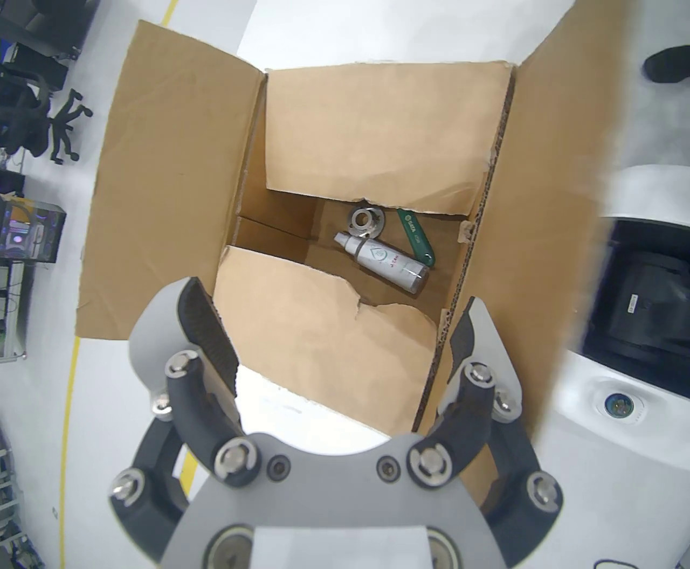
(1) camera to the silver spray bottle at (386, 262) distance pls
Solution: 31.3 cm.
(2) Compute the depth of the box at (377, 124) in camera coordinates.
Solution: 20.9 cm.
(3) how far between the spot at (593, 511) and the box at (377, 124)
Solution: 122.0 cm.
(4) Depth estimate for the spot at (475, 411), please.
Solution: 7.2 cm.
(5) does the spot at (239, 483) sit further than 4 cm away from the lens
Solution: Yes.
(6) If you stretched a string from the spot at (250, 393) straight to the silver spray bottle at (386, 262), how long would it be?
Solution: 35.1 cm.
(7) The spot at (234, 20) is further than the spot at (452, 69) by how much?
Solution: 114.2 cm.
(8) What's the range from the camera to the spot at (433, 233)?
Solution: 32.2 cm.
